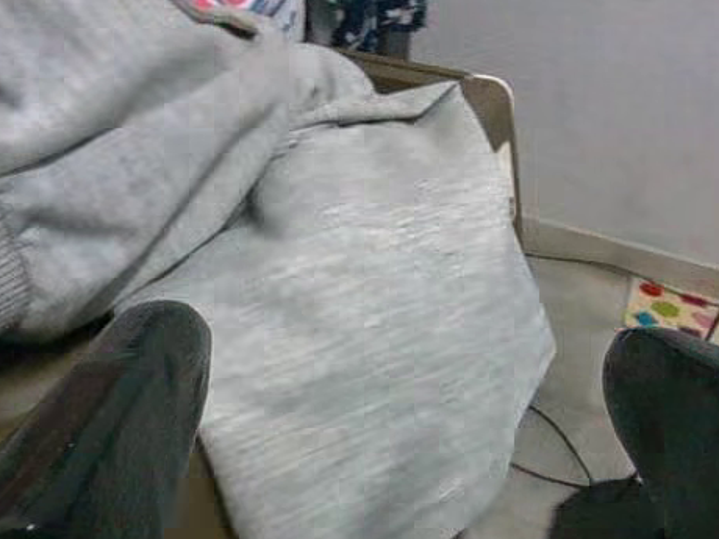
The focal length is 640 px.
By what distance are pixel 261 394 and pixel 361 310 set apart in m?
0.042

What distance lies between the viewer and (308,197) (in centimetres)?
21.7

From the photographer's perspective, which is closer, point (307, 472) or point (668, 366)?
point (668, 366)

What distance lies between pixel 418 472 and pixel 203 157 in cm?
11.5

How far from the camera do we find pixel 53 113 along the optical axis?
0.475ft

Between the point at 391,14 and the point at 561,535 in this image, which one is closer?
the point at 561,535

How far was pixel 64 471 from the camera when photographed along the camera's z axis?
0.060 m

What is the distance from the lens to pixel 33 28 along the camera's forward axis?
14.2cm

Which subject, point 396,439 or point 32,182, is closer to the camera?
point 32,182

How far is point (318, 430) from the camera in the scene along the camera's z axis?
6.86 inches

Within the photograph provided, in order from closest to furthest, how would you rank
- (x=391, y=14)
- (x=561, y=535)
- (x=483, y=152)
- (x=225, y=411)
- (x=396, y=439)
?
(x=225, y=411) → (x=396, y=439) → (x=483, y=152) → (x=561, y=535) → (x=391, y=14)

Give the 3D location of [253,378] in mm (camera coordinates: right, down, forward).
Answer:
(-29, 30, 172)

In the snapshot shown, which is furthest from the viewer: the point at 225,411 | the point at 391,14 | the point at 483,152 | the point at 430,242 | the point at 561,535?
the point at 391,14

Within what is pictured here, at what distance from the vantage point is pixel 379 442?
0.607 feet

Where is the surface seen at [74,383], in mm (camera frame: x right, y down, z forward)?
(-33, 13, 73)

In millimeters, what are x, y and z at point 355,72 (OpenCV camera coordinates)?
(-2, -88, 292)

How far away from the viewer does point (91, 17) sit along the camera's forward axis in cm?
15.4

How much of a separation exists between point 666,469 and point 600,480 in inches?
39.47

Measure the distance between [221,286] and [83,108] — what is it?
6.1cm

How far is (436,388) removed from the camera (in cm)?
20.3

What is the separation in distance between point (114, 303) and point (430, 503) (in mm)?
112

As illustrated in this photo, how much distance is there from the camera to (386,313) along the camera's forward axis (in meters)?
0.197

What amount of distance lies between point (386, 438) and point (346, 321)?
3.7cm
